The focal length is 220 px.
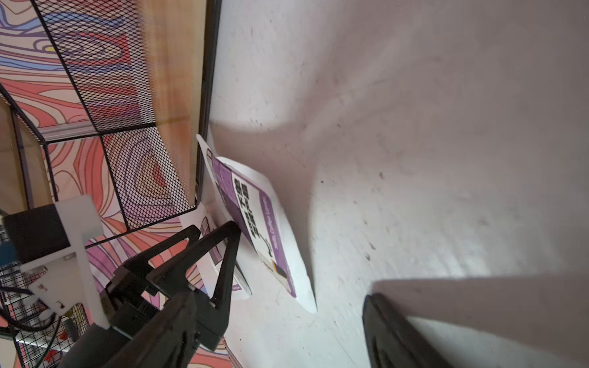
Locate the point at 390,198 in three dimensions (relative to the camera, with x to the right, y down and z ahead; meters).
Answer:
(0.034, 0.005, 0.081)

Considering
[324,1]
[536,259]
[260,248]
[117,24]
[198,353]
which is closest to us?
[536,259]

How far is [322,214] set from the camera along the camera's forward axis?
0.375 ft

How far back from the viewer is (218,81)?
0.530 feet

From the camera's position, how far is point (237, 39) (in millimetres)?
126

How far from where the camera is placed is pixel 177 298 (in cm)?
8.6

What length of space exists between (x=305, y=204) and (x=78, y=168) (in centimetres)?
82.2

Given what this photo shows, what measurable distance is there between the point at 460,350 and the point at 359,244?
0.044 m

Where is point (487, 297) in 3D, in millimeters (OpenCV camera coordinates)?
(55, 30, 67)

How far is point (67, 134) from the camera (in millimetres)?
615

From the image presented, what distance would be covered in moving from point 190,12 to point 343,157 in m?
0.124

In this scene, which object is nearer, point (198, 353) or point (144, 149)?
point (198, 353)

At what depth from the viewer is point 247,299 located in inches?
11.19

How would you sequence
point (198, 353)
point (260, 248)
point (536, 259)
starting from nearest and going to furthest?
1. point (536, 259)
2. point (260, 248)
3. point (198, 353)

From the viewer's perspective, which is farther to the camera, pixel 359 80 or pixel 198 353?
pixel 198 353

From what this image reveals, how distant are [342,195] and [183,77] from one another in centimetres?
16.0

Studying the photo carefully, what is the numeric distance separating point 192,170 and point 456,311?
26.3 centimetres

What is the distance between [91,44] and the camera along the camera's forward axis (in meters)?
0.456

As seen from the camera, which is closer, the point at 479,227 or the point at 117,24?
the point at 479,227

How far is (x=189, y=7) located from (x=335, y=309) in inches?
7.28

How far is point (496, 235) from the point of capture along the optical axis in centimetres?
6.0

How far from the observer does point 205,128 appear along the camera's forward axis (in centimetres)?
21.0

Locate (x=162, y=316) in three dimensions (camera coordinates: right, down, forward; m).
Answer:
(-0.046, 0.043, 0.076)
